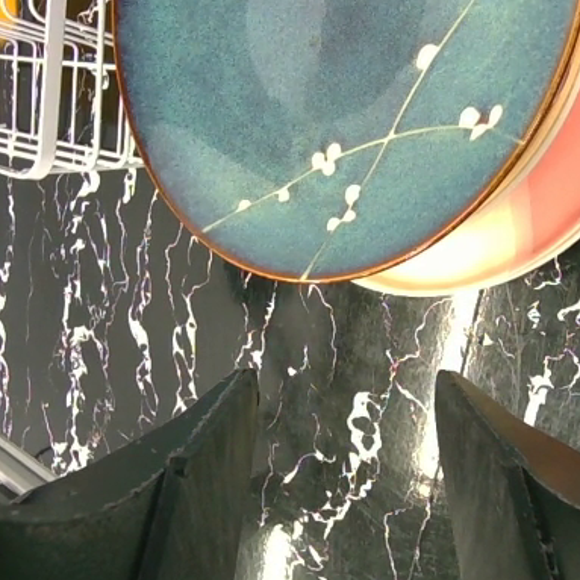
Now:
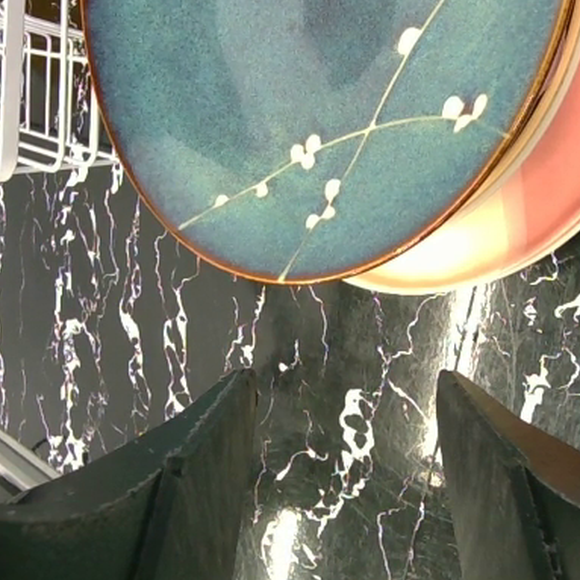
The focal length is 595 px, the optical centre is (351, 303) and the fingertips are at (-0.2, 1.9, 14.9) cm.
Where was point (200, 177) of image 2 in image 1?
[223, 183]
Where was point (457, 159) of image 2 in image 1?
[473, 164]
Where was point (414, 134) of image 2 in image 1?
[432, 142]
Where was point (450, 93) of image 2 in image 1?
[466, 104]
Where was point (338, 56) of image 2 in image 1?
[359, 70]
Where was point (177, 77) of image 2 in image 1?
[202, 89]
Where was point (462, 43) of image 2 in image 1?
[478, 58]
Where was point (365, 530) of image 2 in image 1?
[372, 531]
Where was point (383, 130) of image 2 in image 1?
[402, 139]
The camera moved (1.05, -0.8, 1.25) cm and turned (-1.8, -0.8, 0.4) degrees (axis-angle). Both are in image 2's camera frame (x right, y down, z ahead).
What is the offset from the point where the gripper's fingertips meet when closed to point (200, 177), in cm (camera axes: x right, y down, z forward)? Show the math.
In image 1: (223, 183)
Lens distortion: small
Corrected for the turn = (223, 183) rotated by (1.8, 0.8, -0.4) degrees = (230, 165)
Shift in x = 230 - 200 = 30 px
Pixels from centre = 230 - 351 = -121 px
Depth = (focal length * move right - pixels from centre * move ahead) / shift = (595 * 1.05 - (-121) * 1.25) / 30 = (624.75 - (-151.25)) / 30 = 776 / 30 = 25.9 cm
Right of the camera = (x - centre x) * depth / focal length = (200 - 351) * 25.9 / 595 = -6.6 cm
Down from the camera = (y - centre y) * depth / focal length = (177 - 303) * 25.9 / 595 = -5.5 cm
From the fingertips = (right, down, depth) - fingertips = (-6.6, -5.5, 25.9) - (-0.2, 1.9, 14.9) = (-6.4, -7.4, 11.0) cm
Between the fingers? no
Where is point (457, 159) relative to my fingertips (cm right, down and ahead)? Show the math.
In image 1: (473, 164)
Lens distortion: small
Corrected for the turn = (473, 164) rotated by (1.8, 0.8, -0.4) degrees = (482, 143)
Shift in x = 482 - 457 = 25 px
Pixels from centre = 482 - 351 = 131 px
Depth = (focal length * move right - pixels from centre * move ahead) / shift = (595 * 1.05 - 131 * 1.25) / 25 = (624.75 - 163.75) / 25 = 461 / 25 = 18.4 cm
Right of the camera = (x - centre x) * depth / focal length = (457 - 351) * 18.4 / 595 = 3.3 cm
Down from the camera = (y - centre y) * depth / focal length = (159 - 303) * 18.4 / 595 = -4.5 cm
From the fingertips = (right, down, depth) - fingertips = (3.3, -4.5, 18.4) - (-0.2, 1.9, 14.9) = (3.5, -6.4, 3.5) cm
Between the fingers? no
